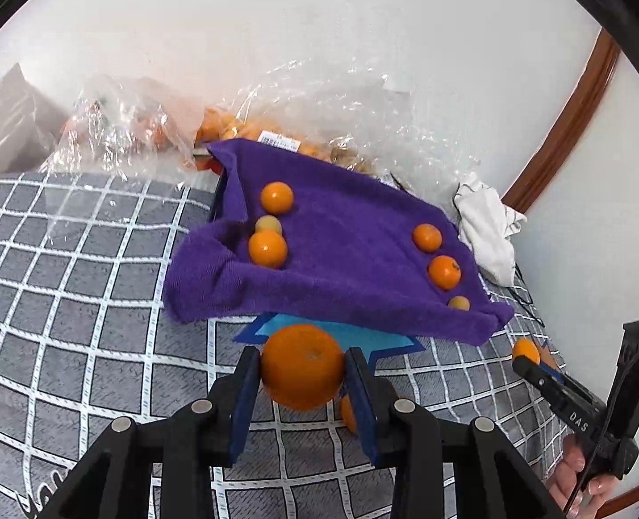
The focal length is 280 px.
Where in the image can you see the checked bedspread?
(83, 287)

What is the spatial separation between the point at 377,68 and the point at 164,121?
0.346 metres

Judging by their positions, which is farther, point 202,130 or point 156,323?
point 202,130

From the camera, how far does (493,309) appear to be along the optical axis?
0.283 m

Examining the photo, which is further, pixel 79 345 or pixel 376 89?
pixel 376 89

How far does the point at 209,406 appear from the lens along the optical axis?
6.9 cm

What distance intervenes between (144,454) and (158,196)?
9.37 inches

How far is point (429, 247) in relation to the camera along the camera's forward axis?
0.351m

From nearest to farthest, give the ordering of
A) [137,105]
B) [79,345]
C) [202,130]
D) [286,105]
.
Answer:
[79,345], [137,105], [202,130], [286,105]

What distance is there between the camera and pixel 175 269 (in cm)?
15.0

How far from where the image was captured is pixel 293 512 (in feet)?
0.357

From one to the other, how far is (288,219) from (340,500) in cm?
25.5

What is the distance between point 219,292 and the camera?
0.167 m

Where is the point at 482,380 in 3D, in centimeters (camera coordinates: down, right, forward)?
(13.1, 18.8, 25.0)

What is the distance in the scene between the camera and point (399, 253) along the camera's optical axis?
32.9 cm

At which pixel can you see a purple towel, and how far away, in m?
(351, 251), 0.291 m

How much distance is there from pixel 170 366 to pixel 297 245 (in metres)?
0.159

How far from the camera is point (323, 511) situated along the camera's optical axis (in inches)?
4.52

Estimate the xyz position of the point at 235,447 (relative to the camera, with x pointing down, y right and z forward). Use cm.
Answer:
(5.3, -2.3, 6.2)
